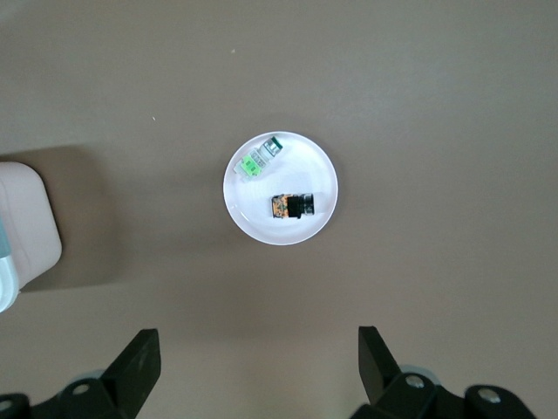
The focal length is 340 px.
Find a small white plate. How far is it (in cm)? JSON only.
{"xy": [261, 223], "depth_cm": 57.2}
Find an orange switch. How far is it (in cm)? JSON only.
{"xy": [293, 206], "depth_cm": 53.6}
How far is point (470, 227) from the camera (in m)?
0.546
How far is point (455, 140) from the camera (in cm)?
51.7
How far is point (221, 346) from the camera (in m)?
0.637
